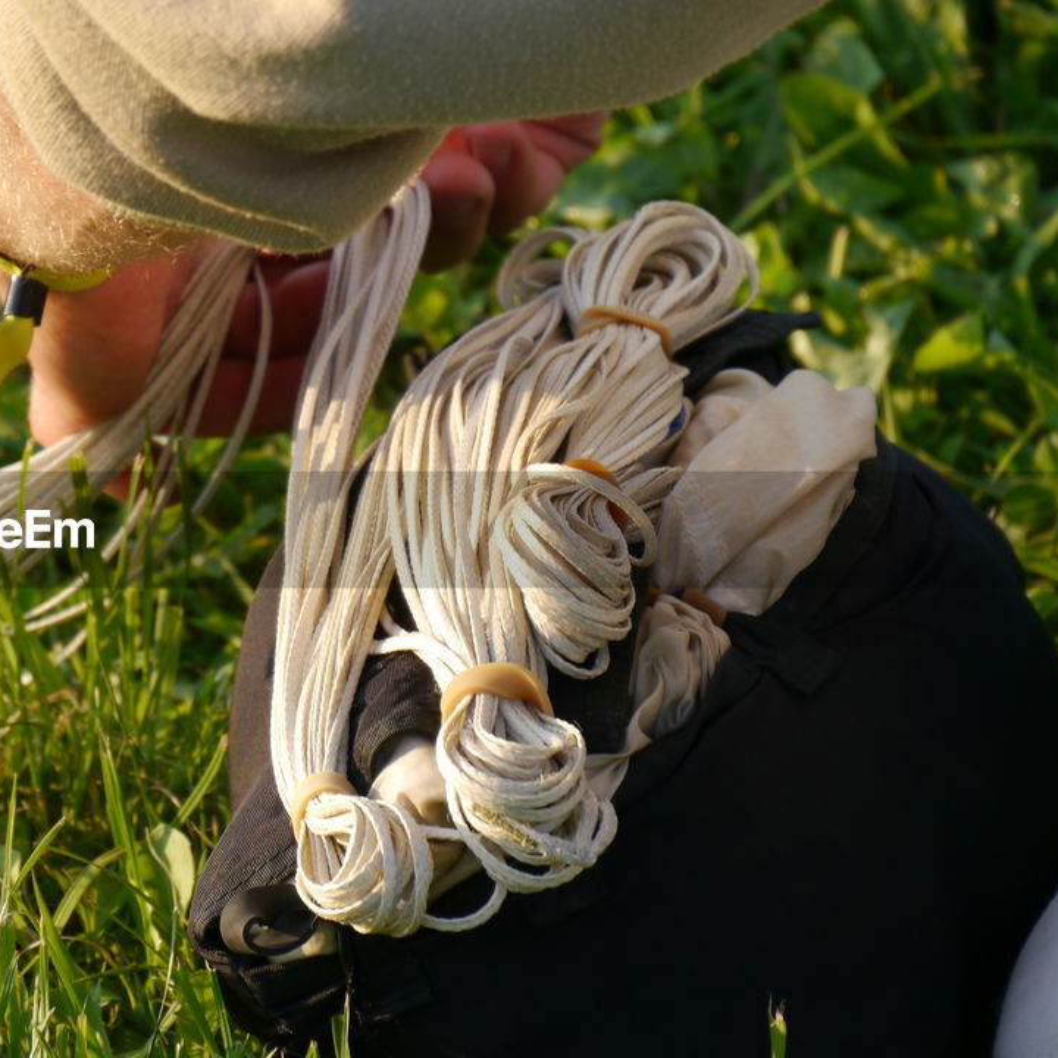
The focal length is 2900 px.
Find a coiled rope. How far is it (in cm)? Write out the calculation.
Position in the image: (481, 544)
Edges: (362, 929), (576, 234)
Size in pixels = sqrt((576 - 362)^2 + (929 - 234)^2) = 727 px
Real size: about 21.5 cm
Distance = focal length * real size / size in pixels = 2900 * 21.5 / 727 = 85.8 cm
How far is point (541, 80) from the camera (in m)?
0.742
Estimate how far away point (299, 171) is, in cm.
78.2
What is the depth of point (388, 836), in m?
0.784
